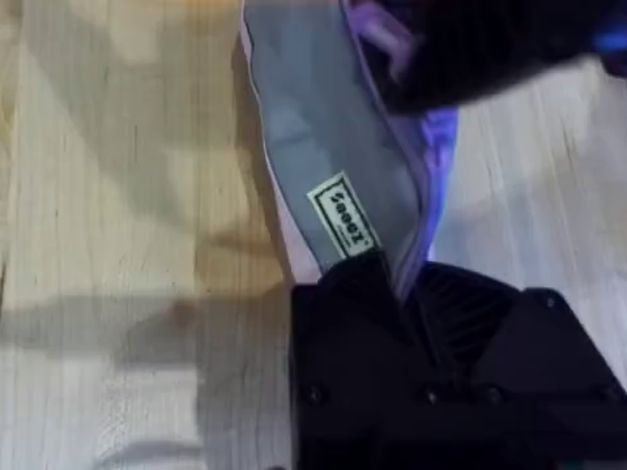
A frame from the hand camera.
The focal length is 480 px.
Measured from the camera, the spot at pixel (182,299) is 23.6 centimetres away.
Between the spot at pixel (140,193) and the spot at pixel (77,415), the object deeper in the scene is the spot at pixel (140,193).
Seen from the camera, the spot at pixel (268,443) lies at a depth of 22.8 centimetres.
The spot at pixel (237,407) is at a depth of 22.9 centimetres.
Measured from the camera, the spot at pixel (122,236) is 23.7 centimetres away.
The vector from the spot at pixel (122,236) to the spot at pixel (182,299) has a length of 4.4 centimetres.
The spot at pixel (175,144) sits 25.8 centimetres from the camera.
